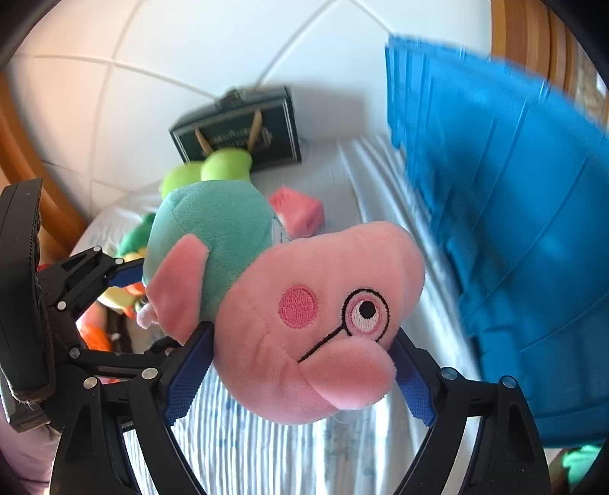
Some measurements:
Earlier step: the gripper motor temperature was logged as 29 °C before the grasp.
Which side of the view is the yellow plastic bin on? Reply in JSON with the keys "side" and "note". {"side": "right", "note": "The plastic bin is blue, not yellow."}
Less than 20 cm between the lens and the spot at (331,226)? no
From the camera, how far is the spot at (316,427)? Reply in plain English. From where the picture was taken, the spot at (316,427) is about 23 cm away.
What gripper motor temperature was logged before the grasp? 29 °C
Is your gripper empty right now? No, your gripper is holding a plush toy.
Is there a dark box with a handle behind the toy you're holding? Yes, a dark box with a handle is behind the toy.
